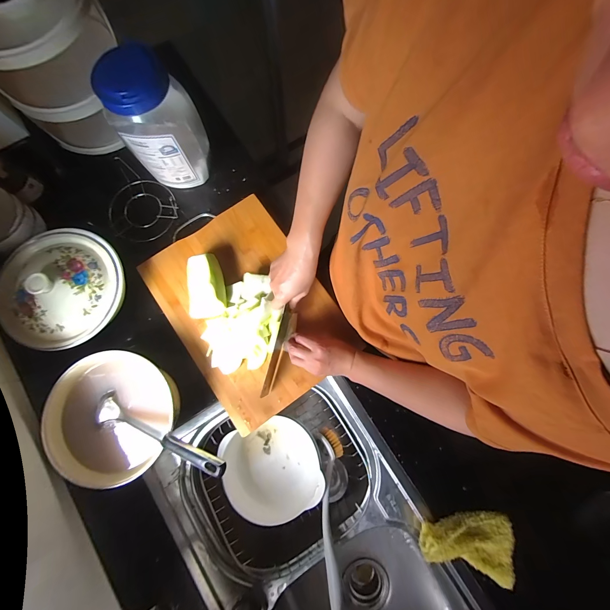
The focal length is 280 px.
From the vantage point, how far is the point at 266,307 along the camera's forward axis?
0.526 metres

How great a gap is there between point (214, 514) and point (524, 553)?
820mm

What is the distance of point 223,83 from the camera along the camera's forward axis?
3.883ft

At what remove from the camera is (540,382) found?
0.202m

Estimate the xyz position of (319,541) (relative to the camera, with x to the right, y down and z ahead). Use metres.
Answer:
(0.027, 0.443, 0.529)

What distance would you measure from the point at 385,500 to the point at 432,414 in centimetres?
25.6

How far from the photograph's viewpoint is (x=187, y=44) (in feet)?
3.231

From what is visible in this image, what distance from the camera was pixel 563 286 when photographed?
17.8 cm

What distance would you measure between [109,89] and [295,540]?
82.7cm

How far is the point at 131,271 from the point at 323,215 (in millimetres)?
449

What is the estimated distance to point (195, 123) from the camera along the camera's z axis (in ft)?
1.808

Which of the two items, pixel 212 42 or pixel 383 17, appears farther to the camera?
pixel 212 42

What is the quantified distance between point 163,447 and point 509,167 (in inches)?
21.05

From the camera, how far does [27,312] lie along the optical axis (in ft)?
1.578

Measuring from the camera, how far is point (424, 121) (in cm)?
20.5

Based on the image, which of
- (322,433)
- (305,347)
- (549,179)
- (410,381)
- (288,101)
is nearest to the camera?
(549,179)

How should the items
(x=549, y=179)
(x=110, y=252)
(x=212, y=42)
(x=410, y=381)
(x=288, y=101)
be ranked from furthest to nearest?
(x=288, y=101)
(x=212, y=42)
(x=110, y=252)
(x=410, y=381)
(x=549, y=179)

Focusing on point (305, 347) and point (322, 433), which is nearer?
point (305, 347)

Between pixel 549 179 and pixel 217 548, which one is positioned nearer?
pixel 549 179

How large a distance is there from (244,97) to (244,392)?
4.431 ft

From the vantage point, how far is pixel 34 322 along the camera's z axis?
18.97 inches

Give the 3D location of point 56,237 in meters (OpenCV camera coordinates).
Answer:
(-0.458, -0.124, 0.521)

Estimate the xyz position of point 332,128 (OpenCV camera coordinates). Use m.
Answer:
(0.035, -0.221, 0.356)
